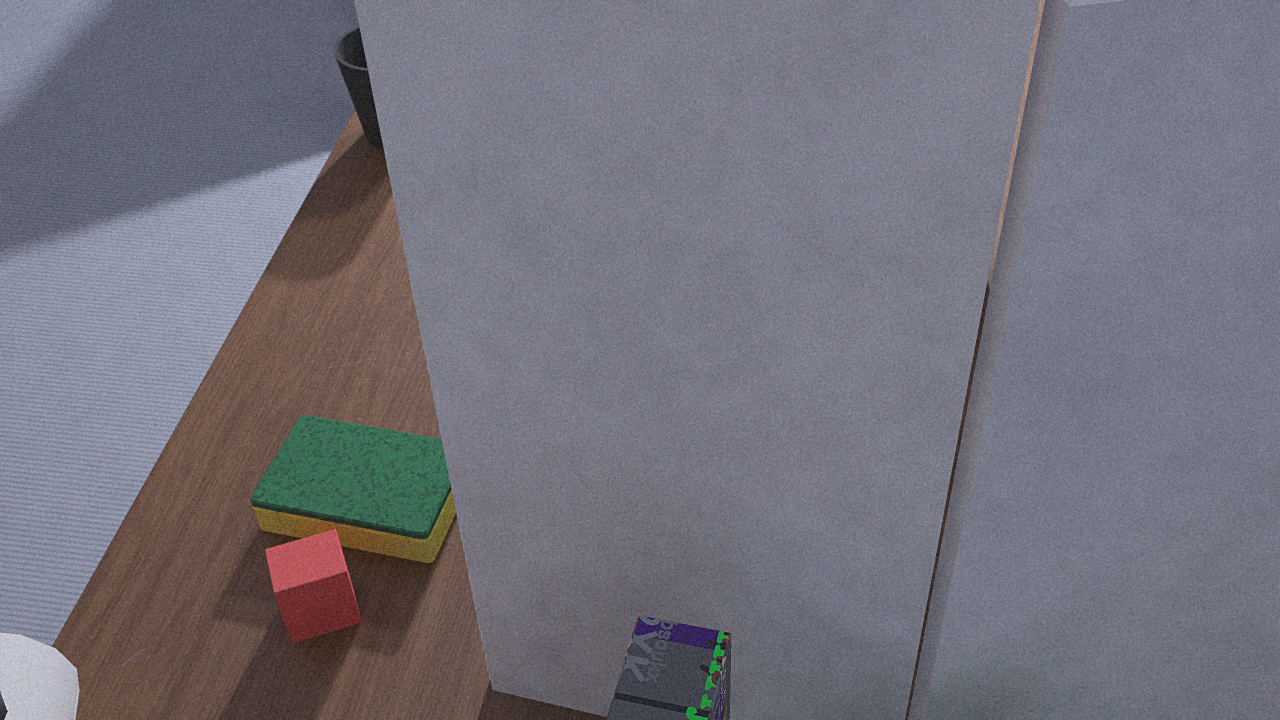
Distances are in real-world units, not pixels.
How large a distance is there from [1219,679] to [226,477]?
0.547 m

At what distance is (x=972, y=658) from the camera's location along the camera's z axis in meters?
0.571

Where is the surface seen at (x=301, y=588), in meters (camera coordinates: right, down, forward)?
(-0.173, 0.117, 0.700)

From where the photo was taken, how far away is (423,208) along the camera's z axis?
1.582 ft

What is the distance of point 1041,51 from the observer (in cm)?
37.8

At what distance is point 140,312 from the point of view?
2.084 metres

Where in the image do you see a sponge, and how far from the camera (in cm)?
(359,488), 76.6 cm

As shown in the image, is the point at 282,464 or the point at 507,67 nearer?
the point at 507,67

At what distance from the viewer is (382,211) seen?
992 mm

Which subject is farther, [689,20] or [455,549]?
[455,549]

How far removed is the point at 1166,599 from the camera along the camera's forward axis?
564 mm

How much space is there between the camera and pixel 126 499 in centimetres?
181.5

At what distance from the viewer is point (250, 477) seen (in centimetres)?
81.2

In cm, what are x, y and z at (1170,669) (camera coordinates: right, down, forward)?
(23.4, 13.7, 60.5)

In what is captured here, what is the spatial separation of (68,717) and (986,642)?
384 mm

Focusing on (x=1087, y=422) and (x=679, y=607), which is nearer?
(x=1087, y=422)

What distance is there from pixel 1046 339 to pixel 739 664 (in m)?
0.246

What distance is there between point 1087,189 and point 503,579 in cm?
33.4
